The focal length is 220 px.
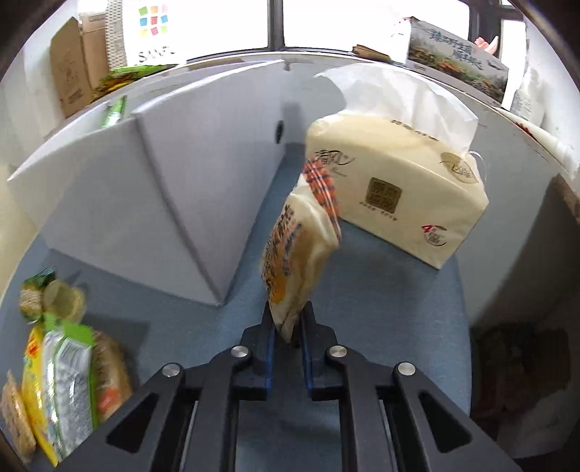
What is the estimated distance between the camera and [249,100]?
115 mm

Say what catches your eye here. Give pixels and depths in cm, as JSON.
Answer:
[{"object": "tissue pack", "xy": [392, 196], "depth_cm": 13.5}, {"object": "orange-and-cream snack packet", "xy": [301, 247], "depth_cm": 7.5}, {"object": "white box", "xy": [152, 203], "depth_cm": 6.8}]

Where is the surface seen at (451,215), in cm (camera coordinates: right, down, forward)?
(10.6, -2.3, 11.3)

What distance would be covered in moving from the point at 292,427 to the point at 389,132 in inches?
7.48

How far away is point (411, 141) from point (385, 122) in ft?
0.085

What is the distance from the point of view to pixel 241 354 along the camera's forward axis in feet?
0.246

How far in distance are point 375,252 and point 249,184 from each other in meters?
0.105

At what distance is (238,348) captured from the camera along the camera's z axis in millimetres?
79

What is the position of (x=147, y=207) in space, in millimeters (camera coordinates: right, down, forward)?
(-51, -16, 70)

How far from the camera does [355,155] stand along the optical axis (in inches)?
5.23

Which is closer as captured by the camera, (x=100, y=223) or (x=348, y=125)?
(x=100, y=223)

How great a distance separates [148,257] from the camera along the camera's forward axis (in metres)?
0.102

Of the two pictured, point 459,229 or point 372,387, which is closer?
point 372,387

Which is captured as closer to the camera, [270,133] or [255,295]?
[255,295]

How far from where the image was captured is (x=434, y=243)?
0.440 ft

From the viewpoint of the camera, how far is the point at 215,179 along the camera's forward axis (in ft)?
0.325

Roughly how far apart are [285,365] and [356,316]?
0.053 metres

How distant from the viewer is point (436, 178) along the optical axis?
0.106 meters
